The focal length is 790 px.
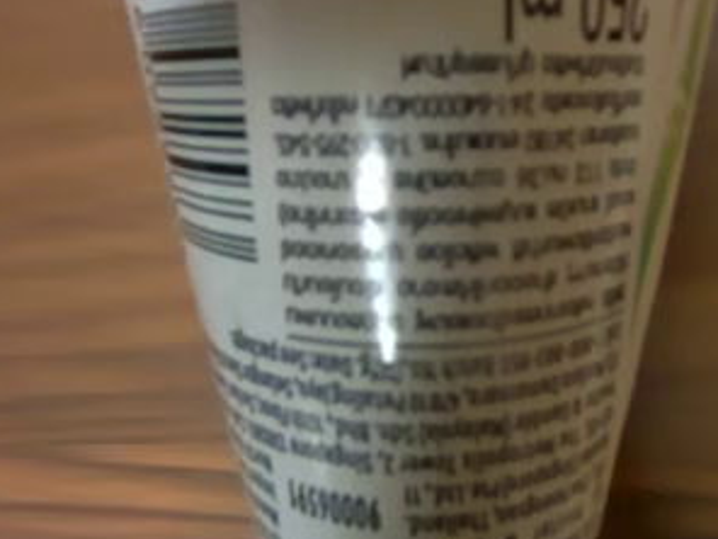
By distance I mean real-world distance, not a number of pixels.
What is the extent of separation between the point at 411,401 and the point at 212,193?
2.0cm

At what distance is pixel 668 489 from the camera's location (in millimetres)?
130

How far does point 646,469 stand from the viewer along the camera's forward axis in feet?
0.43

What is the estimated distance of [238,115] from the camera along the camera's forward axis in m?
0.05

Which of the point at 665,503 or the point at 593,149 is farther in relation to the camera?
the point at 665,503

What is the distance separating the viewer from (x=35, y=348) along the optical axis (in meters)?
0.15

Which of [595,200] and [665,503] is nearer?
[595,200]

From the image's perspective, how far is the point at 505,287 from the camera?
5.0 centimetres

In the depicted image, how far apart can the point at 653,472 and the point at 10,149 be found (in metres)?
0.12

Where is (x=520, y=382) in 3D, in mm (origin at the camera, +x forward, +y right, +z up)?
(51, 11, -7)

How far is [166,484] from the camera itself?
0.15 meters

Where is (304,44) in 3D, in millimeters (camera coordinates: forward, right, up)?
(48, -3, 14)

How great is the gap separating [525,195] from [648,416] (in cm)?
9.3

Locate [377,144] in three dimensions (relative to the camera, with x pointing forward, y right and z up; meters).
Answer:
(0.048, 0.001, 0.008)

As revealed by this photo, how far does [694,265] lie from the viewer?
12.1cm

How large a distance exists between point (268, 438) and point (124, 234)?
92mm

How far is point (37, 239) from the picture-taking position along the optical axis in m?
0.14

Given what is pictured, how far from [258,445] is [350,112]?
0.084 feet

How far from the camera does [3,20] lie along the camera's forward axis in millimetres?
137

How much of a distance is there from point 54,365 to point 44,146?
40mm
